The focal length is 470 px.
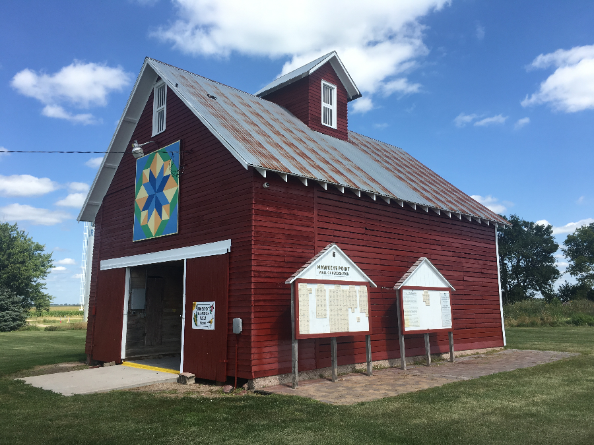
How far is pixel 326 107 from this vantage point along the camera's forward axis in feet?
61.8

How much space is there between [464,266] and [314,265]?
875 cm

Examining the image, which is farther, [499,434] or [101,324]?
[101,324]

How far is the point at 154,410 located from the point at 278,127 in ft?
32.0

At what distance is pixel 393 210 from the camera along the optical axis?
596 inches

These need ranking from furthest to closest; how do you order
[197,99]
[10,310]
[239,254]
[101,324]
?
[10,310]
[101,324]
[197,99]
[239,254]

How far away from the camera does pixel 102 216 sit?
56.9ft

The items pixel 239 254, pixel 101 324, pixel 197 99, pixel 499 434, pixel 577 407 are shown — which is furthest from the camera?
pixel 101 324

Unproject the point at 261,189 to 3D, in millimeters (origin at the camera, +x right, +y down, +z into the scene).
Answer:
(-858, -802, 11422)

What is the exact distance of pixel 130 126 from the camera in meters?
16.5

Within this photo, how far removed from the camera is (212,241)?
40.0 ft

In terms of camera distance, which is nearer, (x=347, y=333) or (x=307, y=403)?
(x=307, y=403)

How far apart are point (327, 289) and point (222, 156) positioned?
14.4ft

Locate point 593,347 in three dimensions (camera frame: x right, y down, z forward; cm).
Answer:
(1211, 510, 1923)

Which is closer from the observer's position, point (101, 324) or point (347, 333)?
point (347, 333)

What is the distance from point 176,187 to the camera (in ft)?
45.2

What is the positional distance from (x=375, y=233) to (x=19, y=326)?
147 ft

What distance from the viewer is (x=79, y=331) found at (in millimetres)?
41219

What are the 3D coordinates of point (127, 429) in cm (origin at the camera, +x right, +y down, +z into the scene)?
(-265, 324, 736)

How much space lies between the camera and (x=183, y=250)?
42.9 feet

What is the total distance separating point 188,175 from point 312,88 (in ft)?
23.4

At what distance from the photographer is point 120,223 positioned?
16.3m

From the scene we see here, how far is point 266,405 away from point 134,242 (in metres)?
8.50
